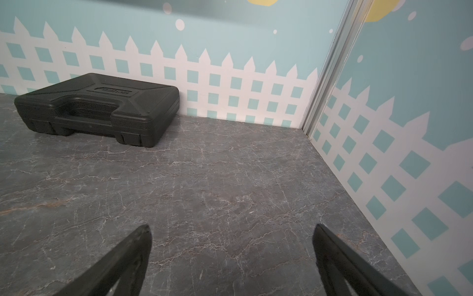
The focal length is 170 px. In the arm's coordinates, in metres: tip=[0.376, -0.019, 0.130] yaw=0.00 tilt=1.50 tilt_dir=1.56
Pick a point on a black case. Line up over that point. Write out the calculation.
Black case: pixel (128, 109)
Where the gripper would land: below the picture
Gap right in the picture ≈ -0.192 m
Gap up in the picture ≈ 0.234 m
Picture right, in the arm's axes = (cos(yaw), sin(yaw)) = (cos(0.00), sin(0.00)) = (1.000, 0.000)
Picture up, in the arm's axes = (-sin(yaw), cos(yaw)) = (0.000, 1.000)
Move = gap right × picture right + gap up × picture up = -0.192 × (1.000, 0.000) + 0.234 × (0.000, 1.000) = (-0.192, 0.234) m
Target = tip + move = (0.376, -0.019) + (-0.192, 0.234) = (0.184, 0.215) m
Distance to move = √((-0.192)² + 0.234²) = 0.303 m
Lined up before moving (within 0.02 m)? 0.303 ≥ 0.02, so no
